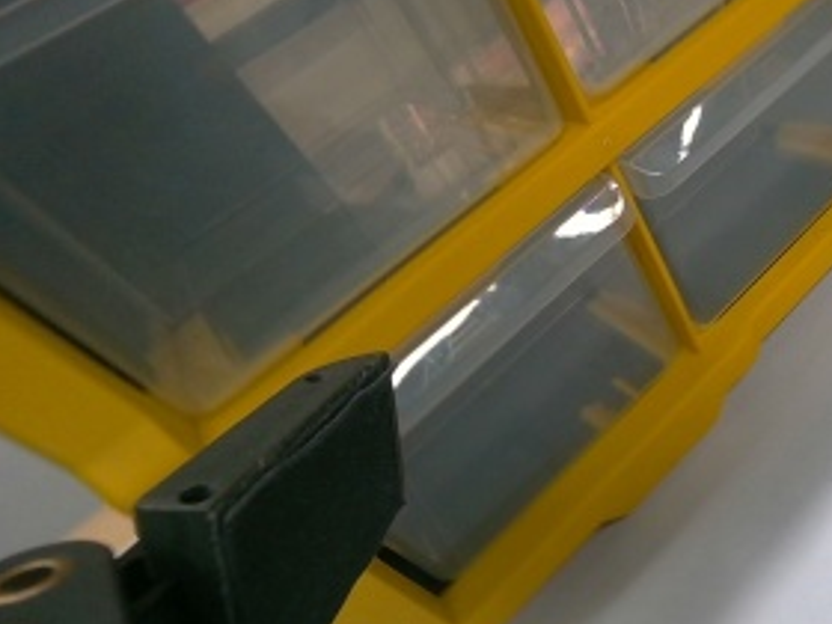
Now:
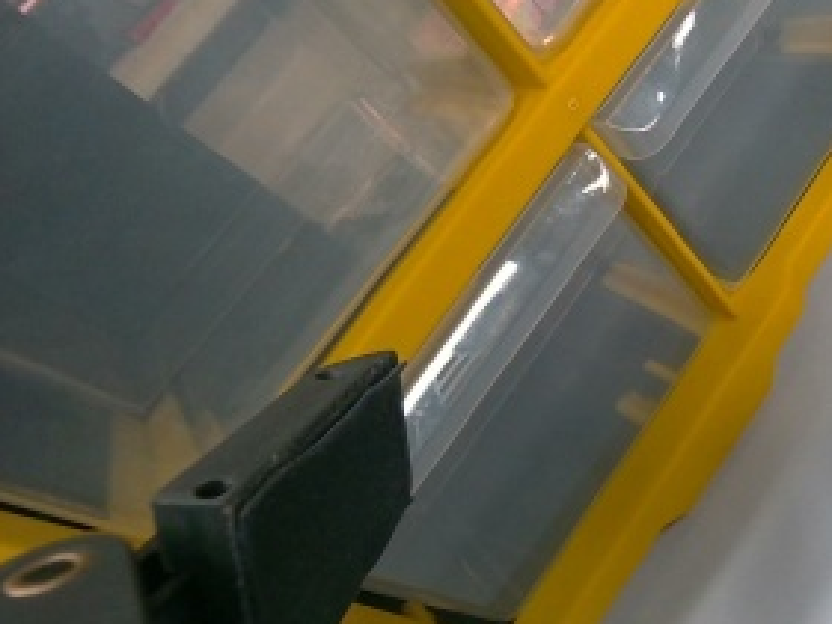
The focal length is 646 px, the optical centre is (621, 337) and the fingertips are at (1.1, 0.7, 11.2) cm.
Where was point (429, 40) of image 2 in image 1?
[491, 64]
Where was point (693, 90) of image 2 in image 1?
[701, 154]
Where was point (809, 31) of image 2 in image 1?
[800, 134]
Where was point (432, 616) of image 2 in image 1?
[385, 555]
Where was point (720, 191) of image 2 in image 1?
[707, 244]
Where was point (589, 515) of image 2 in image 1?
[539, 501]
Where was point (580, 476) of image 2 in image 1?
[537, 465]
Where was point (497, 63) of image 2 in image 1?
[554, 96]
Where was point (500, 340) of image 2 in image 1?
[481, 341]
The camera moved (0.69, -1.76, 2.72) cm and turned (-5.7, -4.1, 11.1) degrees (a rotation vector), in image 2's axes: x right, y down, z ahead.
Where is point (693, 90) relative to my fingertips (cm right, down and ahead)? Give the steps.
Match in image 1: (701, 154)
Lens distortion: small
Corrected for the turn = (701, 154) rotated by (5.7, 4.1, -11.1) degrees = (707, 63)
Shift in y = 63 - 90 = -27 px
Pixels from centre = 63 - 337 = -274 px
Depth = (focal length * move down - pixels from centre * move ahead) / shift = (646 * (-1.76) - (-274) * 2.72) / (-27) = (-1136.96 - (-745.28)) / (-27) = -391.68 / (-27) = 14.5 cm
Right of the camera = (x - centre x) * depth / focal length = (693 - 621) * 14.5 / 646 = 1.6 cm
Down from the camera = (y - centre y) * depth / focal length = (90 - 337) * 14.5 / 646 = -5.5 cm
From the fingertips = (right, down, depth) - fingertips = (1.6, -5.5, 14.5) - (1.1, 0.7, 11.2) = (0.5, -6.2, 3.3) cm
Between the fingers? no
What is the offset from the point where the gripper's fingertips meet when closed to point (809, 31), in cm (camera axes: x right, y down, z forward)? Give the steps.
Match in image 1: (800, 134)
Lens distortion: small, but the shift is too small to rely on once the turn is undone
Depth: about 19.4 cm
Right of the camera = (x - centre x) * depth / focal length = (809 - 621) * 19.4 / 646 = 5.6 cm
Down from the camera = (y - centre y) * depth / focal length = (31 - 337) * 19.4 / 646 = -9.2 cm
From the fingertips = (right, down, depth) - fingertips = (5.6, -9.2, 19.4) - (1.1, 0.7, 11.2) = (4.5, -9.9, 8.2) cm
Between the fingers? no
